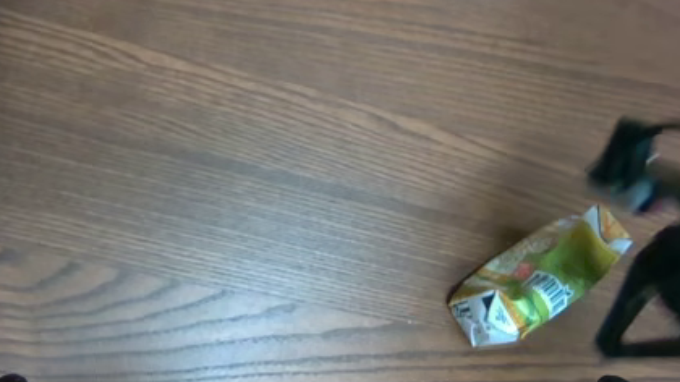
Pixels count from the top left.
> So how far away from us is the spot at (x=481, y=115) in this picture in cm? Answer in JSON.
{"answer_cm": 45.4}
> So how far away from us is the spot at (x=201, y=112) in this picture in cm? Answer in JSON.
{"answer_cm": 36.8}
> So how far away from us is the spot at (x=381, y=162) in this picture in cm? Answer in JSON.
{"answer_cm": 40.5}
